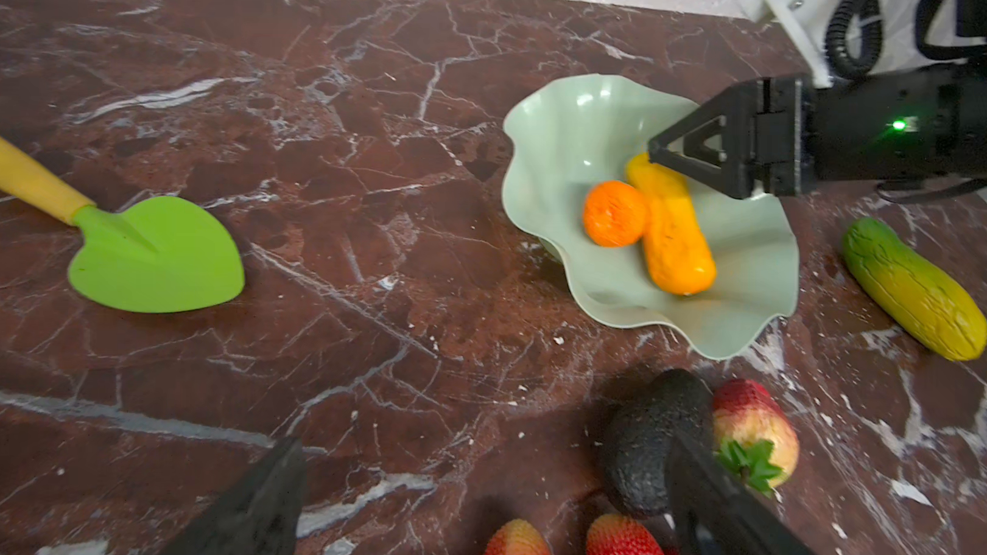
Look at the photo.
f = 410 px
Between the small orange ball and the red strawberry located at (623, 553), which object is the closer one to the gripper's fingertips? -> the red strawberry
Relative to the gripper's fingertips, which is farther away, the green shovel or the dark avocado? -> the green shovel
